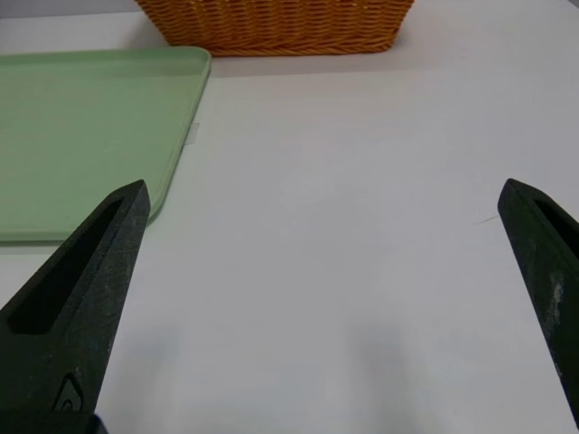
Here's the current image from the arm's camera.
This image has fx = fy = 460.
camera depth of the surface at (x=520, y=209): 4.3 inches.
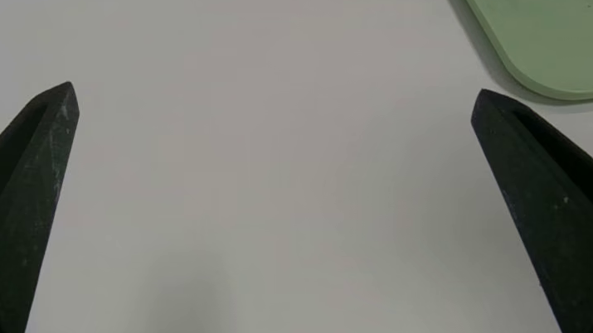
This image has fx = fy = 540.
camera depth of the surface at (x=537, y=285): 11.0 inches.
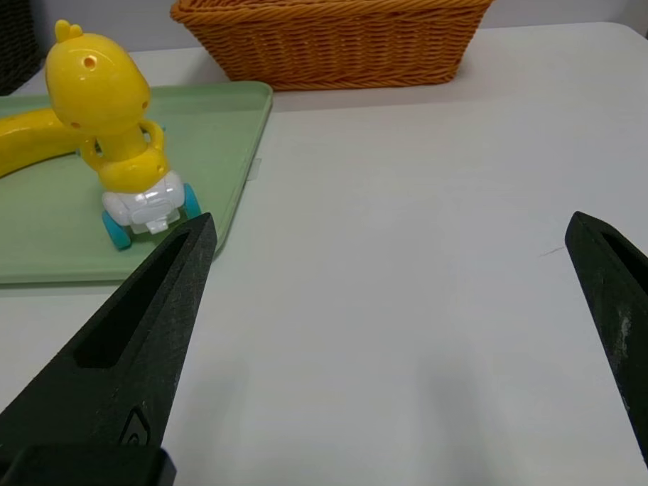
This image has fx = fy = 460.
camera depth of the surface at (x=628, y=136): 13.6 inches.
